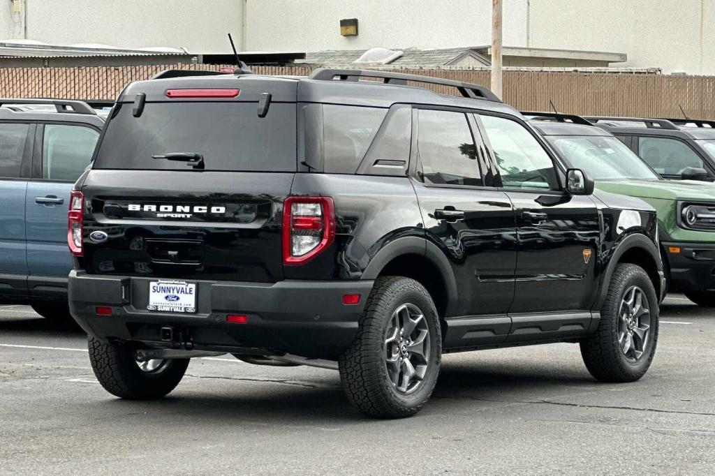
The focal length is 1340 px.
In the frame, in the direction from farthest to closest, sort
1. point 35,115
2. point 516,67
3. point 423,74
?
point 516,67
point 423,74
point 35,115

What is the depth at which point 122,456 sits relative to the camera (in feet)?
20.9

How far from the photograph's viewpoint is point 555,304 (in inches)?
339

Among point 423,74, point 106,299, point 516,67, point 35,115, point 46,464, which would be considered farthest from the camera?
point 516,67

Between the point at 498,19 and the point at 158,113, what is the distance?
52.4 ft

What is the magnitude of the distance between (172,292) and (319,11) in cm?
4345

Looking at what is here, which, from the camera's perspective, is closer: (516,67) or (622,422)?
(622,422)

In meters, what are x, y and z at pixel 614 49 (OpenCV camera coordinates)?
(7.94, -5.82, 41.50)

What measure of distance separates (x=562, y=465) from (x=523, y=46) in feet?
123

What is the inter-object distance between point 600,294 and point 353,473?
11.3 ft

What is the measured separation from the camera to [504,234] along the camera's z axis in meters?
8.15

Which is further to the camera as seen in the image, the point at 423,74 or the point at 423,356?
the point at 423,74

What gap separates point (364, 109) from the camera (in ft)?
24.8

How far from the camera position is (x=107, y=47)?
34.3 meters

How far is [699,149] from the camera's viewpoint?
50.8 feet

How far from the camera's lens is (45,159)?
11.6 metres

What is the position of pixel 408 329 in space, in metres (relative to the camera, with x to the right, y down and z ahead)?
(0.29, 0.51, 7.48)

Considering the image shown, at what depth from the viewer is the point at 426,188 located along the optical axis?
25.3 feet

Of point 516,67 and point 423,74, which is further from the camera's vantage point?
point 516,67

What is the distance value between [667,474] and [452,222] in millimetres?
2263

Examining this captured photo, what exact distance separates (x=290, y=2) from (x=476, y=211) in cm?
4368

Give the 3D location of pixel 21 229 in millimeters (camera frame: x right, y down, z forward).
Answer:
(-2862, -68, 11445)

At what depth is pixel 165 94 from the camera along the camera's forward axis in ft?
24.9
